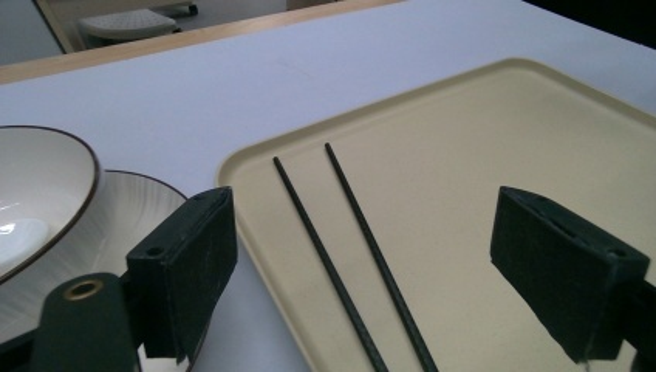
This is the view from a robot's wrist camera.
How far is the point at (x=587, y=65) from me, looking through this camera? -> 400mm
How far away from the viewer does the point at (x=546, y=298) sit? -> 77mm
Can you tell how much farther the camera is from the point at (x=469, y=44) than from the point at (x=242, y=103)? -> 108mm
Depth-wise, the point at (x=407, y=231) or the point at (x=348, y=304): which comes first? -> the point at (x=348, y=304)
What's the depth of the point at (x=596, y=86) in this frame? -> 367mm
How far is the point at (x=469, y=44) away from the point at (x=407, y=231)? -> 323mm
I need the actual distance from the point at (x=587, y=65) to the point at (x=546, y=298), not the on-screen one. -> 449mm
